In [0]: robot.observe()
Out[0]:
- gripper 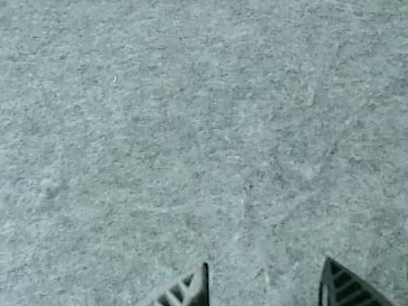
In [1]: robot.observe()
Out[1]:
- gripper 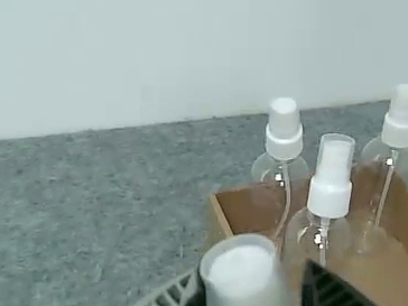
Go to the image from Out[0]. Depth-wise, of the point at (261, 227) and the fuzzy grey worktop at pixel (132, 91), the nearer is the point at (261, 227).
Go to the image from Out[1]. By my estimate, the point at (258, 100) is 19.6 in from the camera.
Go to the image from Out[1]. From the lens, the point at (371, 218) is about 14.1 in away.
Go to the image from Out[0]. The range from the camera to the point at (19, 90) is 11.7 in.
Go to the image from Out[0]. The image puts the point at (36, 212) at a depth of 9.9 in.
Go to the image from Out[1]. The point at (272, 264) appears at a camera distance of 5.0 in.
